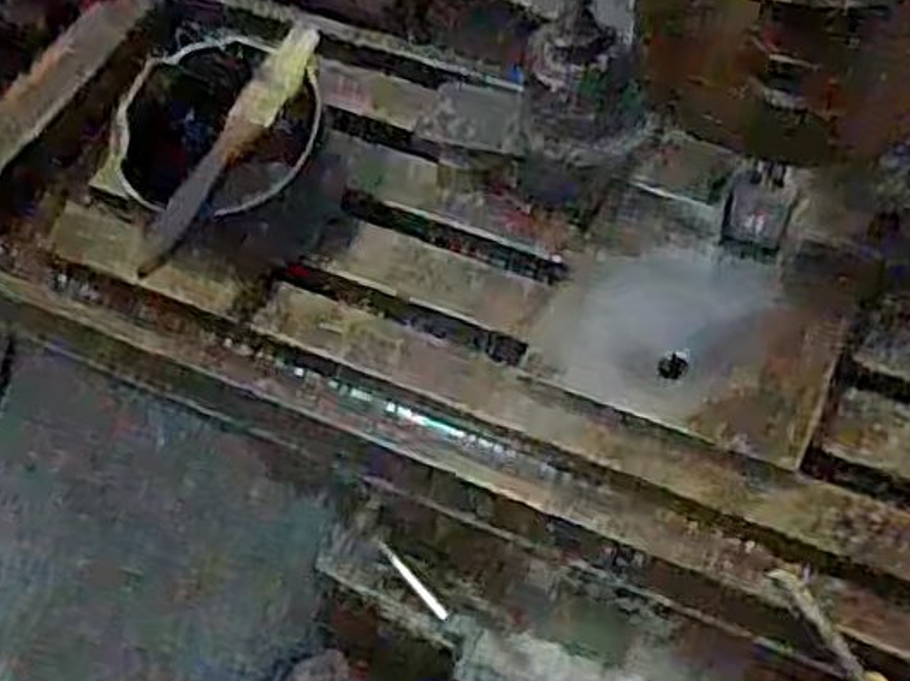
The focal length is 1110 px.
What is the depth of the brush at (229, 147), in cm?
53.7
